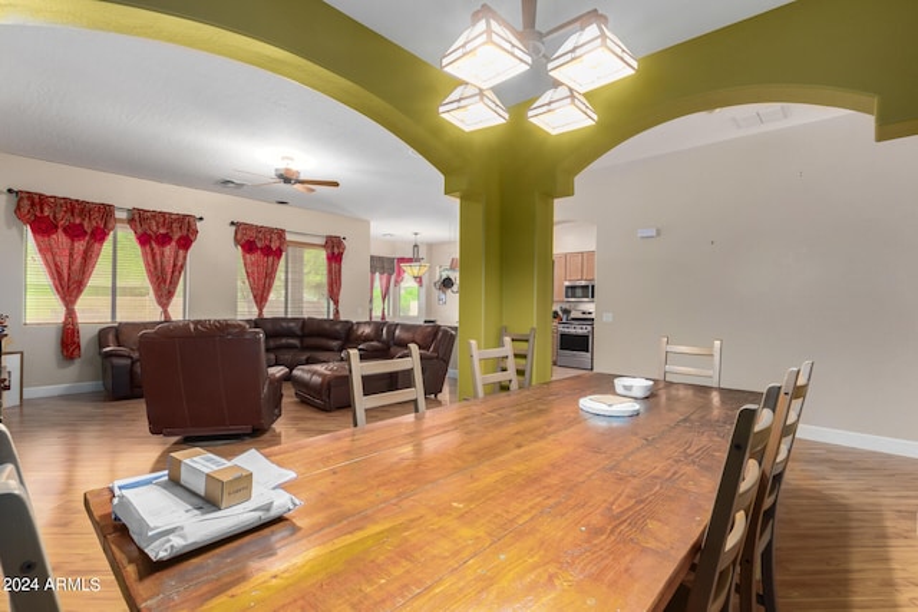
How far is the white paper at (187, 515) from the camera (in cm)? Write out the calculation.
Edges: (112, 517), (296, 474)
Real span ≈ 35.6 cm
Span in pixels = √((296 - 112)² + (517 - 474)²) = 189 px
Focal length ≈ 420 px
Depth = focal length × real span / span in pixels = 420 × 35.6 / 189 = 79.1 cm
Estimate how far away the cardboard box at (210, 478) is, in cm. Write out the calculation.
Edges: (169, 456), (252, 496)
Real span ≈ 18.4 cm
Span in pixels = √((252 - 169)² + (496 - 456)²) = 92 px
Depth = focal length × real span / span in pixels = 420 × 18.4 / 92 = 84.0 cm
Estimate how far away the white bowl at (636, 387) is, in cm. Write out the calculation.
Edges: (614, 386), (653, 389)
Real span ≈ 19.2 cm
Span in pixels = √((653 - 614)² + (389 - 386)²) = 39 px
Depth = focal length × real span / span in pixels = 420 × 19.2 / 39 = 206.8 cm
